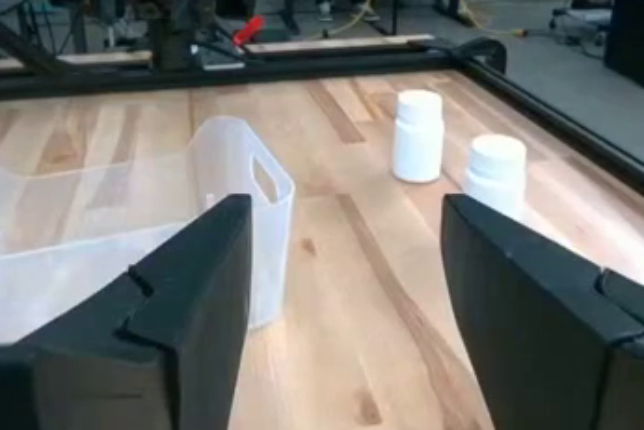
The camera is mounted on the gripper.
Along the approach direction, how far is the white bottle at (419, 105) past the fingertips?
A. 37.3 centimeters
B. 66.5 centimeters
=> A
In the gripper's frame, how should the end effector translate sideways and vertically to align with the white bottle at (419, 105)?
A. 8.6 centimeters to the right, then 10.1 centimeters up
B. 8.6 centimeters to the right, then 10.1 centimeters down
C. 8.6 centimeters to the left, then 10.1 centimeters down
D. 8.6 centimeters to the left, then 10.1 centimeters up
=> B
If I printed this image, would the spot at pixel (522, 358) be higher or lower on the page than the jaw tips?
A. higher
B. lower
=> B
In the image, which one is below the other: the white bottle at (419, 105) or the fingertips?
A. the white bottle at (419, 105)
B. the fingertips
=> B
